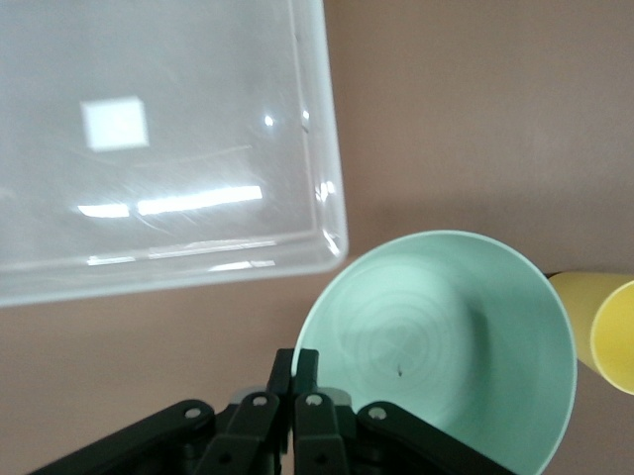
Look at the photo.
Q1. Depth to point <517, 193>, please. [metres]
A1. Looks like 0.307 metres.

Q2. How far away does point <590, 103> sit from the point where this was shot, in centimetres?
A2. The camera is 30.3 centimetres from point <590, 103>.

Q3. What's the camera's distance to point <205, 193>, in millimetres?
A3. It's about 303 millimetres away.

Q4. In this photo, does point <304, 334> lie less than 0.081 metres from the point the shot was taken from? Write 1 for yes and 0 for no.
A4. 0

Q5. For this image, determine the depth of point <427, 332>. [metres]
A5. Close to 0.201 metres.

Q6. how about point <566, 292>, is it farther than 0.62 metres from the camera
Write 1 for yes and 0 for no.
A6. 0

